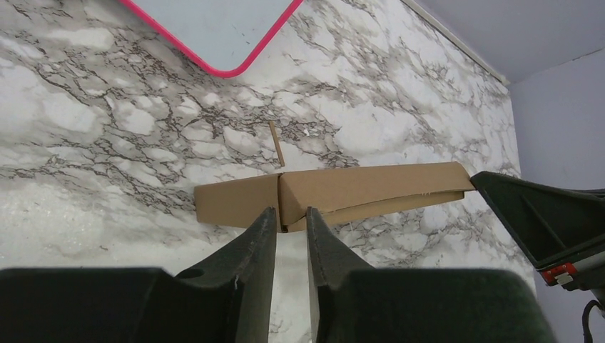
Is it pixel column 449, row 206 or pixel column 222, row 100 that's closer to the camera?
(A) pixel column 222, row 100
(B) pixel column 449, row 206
A

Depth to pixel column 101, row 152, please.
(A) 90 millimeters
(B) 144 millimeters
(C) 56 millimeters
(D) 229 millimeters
D

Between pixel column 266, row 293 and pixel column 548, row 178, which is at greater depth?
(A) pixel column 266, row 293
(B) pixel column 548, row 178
B

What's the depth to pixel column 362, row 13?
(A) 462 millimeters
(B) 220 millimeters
A

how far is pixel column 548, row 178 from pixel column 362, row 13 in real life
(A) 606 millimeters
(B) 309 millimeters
A

